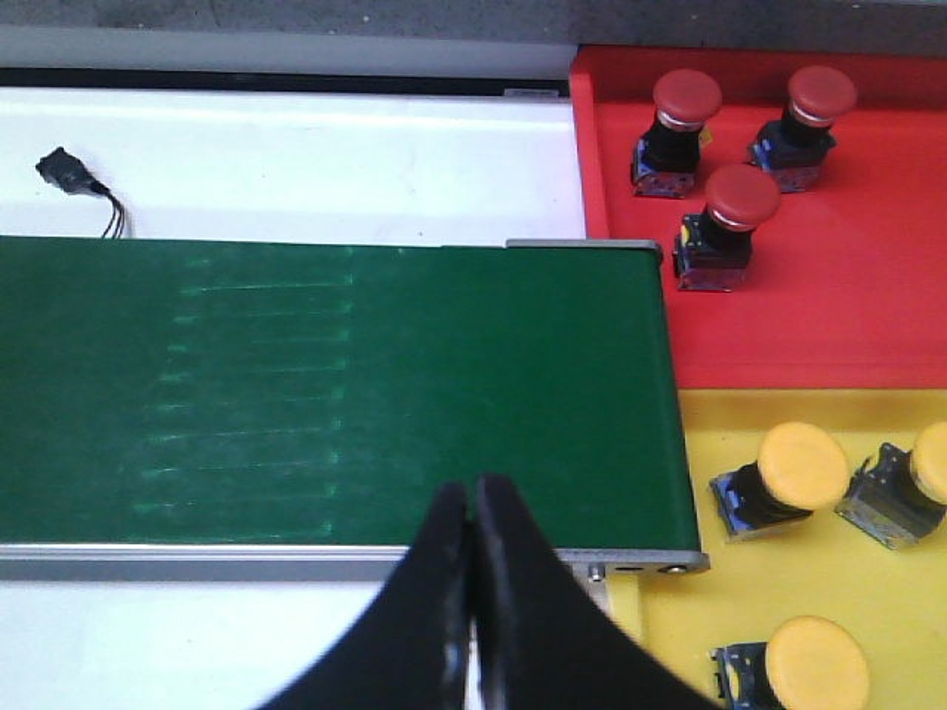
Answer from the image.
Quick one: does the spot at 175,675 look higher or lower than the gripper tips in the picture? lower
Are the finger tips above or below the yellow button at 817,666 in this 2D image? above
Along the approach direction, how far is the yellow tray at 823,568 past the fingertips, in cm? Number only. 20.1
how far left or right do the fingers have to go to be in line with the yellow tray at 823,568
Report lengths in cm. 16.9 right
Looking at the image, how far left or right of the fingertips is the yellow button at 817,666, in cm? 12.4 right
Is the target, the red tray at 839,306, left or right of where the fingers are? right
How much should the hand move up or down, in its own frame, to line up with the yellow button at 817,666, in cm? 13.7 down
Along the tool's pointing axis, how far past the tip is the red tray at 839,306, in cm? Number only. 31.4
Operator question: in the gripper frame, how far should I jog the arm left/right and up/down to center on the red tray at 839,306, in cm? 21.2 right; 6.3 down
